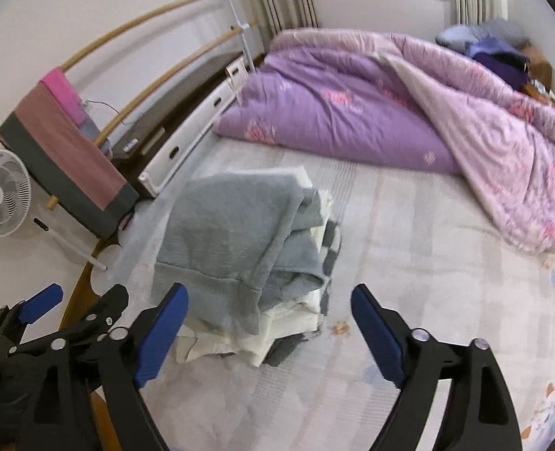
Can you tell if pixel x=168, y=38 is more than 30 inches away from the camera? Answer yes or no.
yes
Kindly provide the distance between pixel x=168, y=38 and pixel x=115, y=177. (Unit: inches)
55.8 inches
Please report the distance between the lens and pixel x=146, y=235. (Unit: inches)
24.8 inches
